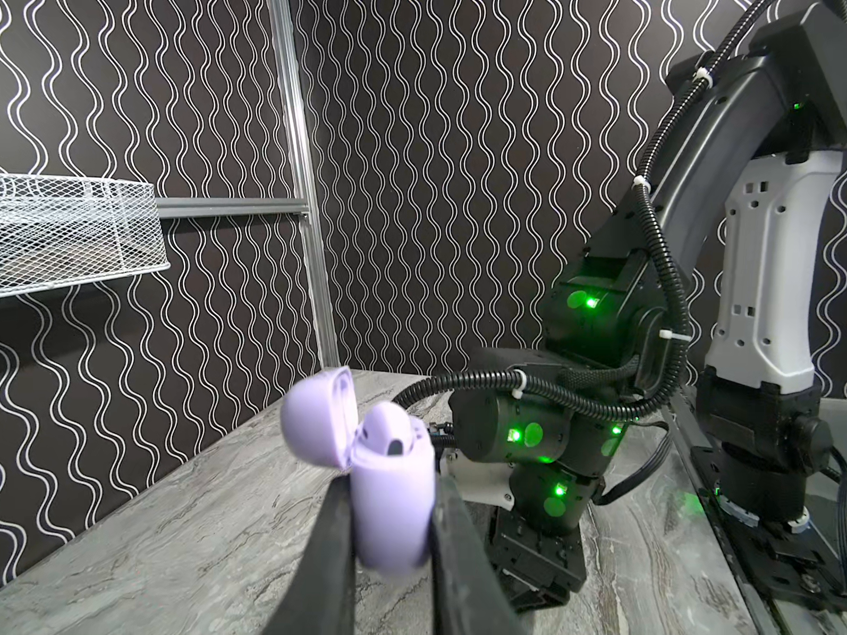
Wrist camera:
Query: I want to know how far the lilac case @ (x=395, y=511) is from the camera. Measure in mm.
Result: Approximately 78 millimeters
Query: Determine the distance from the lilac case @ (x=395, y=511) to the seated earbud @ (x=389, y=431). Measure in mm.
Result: Approximately 16 millimeters
